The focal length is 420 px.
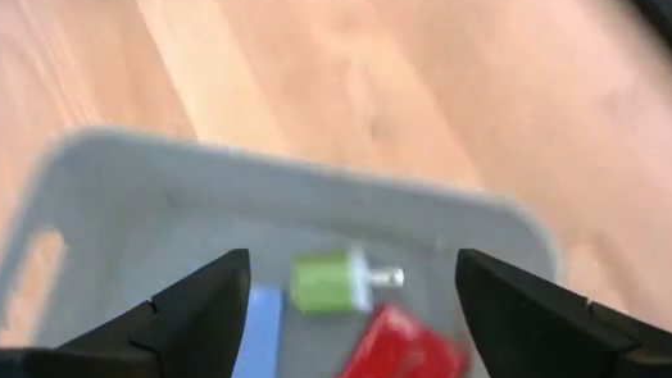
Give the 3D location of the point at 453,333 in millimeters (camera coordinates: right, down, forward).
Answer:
(61, 76, 219)

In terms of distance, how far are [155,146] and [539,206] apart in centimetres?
21.0

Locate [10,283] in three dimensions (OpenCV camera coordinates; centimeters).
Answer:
(-12.0, 3.5, 14.4)

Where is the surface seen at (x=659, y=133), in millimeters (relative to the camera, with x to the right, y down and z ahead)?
(202, -34, 270)

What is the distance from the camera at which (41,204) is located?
0.500ft

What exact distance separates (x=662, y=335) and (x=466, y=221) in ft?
0.387

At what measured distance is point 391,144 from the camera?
9.85 inches

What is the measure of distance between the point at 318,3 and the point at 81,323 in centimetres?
23.4

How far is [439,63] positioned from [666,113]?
148 millimetres

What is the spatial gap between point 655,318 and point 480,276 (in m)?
0.207

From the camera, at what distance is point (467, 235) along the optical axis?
194mm

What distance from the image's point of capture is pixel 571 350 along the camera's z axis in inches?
2.61

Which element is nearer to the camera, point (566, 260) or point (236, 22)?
point (566, 260)

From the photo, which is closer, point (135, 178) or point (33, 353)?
point (33, 353)

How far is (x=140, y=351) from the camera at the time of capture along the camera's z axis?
5.5cm

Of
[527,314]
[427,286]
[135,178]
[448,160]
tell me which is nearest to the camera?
[527,314]

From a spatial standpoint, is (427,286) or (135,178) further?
(427,286)

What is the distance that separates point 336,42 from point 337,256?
14.3 cm

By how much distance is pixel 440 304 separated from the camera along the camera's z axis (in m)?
0.223

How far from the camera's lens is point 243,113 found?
247mm

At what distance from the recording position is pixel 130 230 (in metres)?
0.217

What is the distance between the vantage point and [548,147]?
0.851 ft

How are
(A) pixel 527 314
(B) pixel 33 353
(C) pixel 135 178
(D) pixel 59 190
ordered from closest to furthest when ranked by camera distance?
1. (B) pixel 33 353
2. (A) pixel 527 314
3. (D) pixel 59 190
4. (C) pixel 135 178
